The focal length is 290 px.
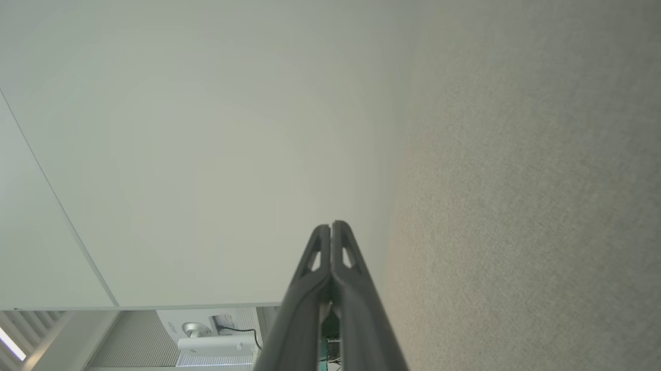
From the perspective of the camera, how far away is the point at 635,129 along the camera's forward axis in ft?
0.35

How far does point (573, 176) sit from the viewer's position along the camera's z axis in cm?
13.4

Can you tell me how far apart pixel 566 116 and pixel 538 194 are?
42 millimetres

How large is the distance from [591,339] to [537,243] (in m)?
0.05

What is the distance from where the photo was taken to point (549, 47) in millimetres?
145

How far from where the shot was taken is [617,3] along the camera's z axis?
110mm

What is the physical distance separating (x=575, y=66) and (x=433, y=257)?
0.659ft

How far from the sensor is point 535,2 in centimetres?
15.3

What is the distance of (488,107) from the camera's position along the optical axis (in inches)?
7.81

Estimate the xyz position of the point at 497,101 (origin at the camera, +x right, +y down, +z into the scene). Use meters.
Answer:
(0.107, -0.054, 0.188)

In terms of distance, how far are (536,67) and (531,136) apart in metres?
0.04

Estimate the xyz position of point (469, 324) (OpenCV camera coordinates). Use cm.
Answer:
(10.7, 10.7, 22.8)

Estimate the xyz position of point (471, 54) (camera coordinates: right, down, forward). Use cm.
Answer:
(10.6, -9.9, 21.9)

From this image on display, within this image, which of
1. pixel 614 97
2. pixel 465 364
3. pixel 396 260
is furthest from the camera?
pixel 396 260

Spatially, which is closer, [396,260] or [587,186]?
[587,186]

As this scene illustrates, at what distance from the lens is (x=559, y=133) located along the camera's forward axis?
141 millimetres

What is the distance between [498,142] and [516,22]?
71mm

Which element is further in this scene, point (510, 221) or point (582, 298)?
point (510, 221)

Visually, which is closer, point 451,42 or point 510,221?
point 510,221

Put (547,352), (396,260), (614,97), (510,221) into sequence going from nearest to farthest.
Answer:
1. (614,97)
2. (547,352)
3. (510,221)
4. (396,260)

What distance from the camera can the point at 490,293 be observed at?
19.9 cm

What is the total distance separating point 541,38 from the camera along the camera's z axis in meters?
0.15

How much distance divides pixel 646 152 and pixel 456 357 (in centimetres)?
21.8
